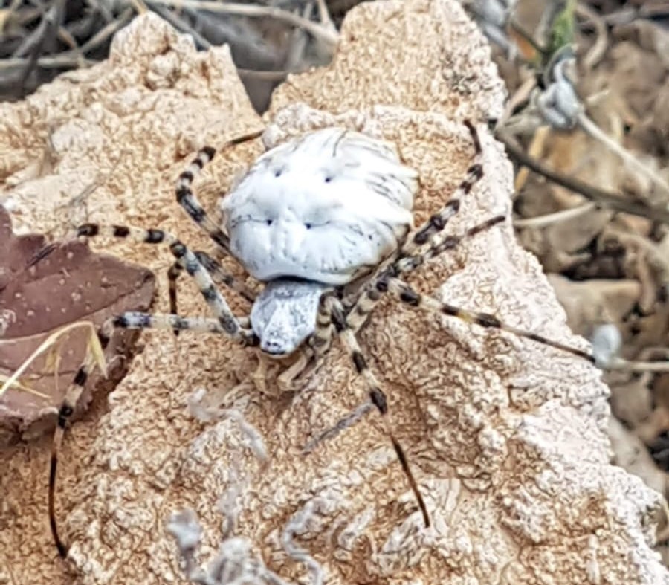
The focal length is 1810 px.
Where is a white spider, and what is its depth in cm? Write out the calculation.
Position in the image: (305, 259)
Edges: (68, 389), (480, 174)
Size in the image = sqrt((480 - 68)^2 + (389 - 174)^2) = 465 px
Physical size: about 3.6 cm
Depth = focal length * physical size / size in the image = 1810 * 3.6 / 465 = 14.0 cm
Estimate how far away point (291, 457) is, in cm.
13.1
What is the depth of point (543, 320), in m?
0.133
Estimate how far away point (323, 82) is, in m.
0.152
